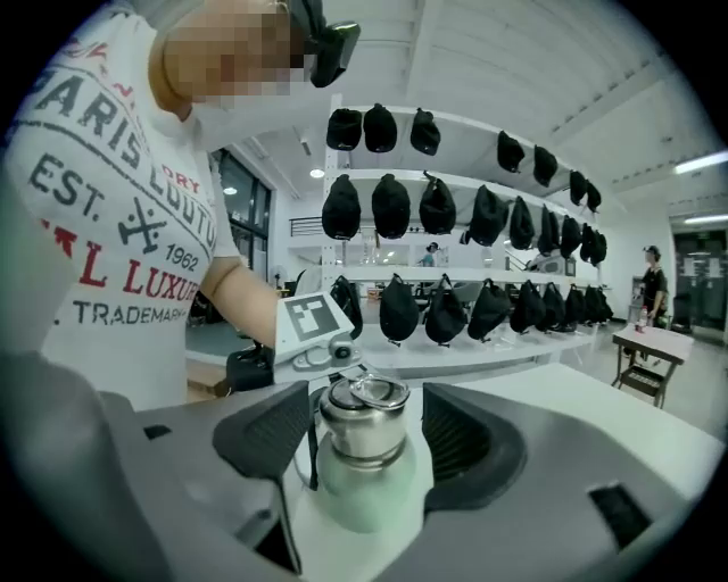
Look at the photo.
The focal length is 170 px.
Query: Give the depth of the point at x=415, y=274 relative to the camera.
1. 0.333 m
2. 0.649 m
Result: 2.
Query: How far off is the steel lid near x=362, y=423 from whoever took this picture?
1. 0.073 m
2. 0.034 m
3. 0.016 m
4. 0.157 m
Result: 1.
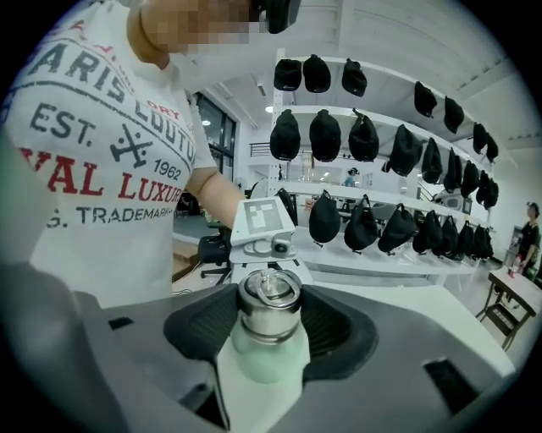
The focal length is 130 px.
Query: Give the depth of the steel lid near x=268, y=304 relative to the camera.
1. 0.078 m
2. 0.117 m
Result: 1.
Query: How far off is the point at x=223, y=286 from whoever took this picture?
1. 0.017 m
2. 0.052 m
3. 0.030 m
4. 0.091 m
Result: 4.
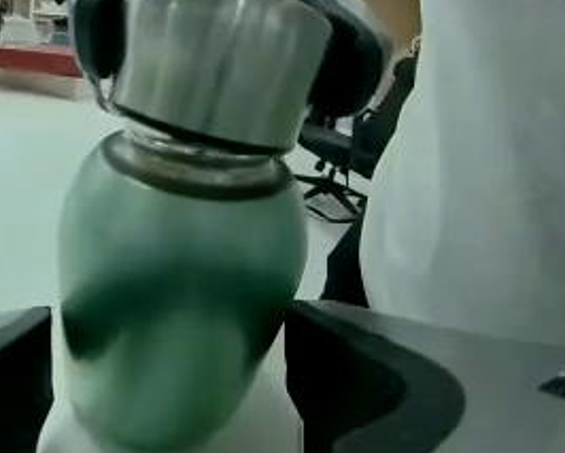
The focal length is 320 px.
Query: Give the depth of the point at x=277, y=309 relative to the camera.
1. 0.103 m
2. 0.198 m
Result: 1.
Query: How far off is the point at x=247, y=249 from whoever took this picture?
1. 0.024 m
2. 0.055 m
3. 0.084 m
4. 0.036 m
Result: 3.
